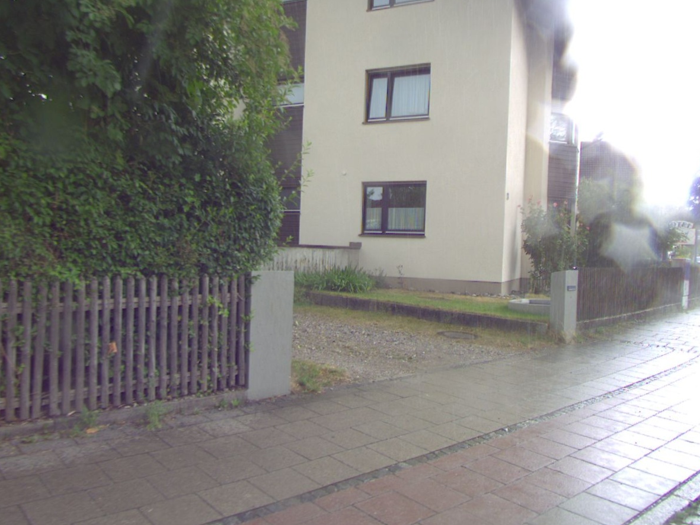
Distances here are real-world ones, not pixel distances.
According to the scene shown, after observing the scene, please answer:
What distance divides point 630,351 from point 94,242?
7.69m

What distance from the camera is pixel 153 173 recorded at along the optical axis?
16.4 feet

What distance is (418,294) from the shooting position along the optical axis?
42.5 feet

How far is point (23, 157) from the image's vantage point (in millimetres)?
4041

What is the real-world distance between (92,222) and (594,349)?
7542mm

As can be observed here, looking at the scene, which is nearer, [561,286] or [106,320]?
[106,320]

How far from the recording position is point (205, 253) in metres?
5.04

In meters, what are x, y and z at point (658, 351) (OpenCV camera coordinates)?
(4.60, 1.28, 9.11)

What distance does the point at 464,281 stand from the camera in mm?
14920

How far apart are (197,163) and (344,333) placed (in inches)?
175

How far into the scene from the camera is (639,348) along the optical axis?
9253mm

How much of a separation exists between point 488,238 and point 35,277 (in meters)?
12.0

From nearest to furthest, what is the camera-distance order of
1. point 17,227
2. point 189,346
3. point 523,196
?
1. point 17,227
2. point 189,346
3. point 523,196

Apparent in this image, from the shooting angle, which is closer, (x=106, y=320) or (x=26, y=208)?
(x=26, y=208)

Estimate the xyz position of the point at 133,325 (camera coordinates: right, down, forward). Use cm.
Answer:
(-172, 48, 458)

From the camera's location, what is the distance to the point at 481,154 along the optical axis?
580 inches

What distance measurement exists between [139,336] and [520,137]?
547 inches

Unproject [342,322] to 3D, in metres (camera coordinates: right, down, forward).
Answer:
(-0.14, 1.01, 10.39)

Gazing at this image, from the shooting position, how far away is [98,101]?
4377 millimetres

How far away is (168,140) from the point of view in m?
4.94

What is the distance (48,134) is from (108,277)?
1105mm

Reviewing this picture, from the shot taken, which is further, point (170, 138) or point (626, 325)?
point (626, 325)

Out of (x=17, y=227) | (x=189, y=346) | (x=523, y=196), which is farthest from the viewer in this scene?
(x=523, y=196)
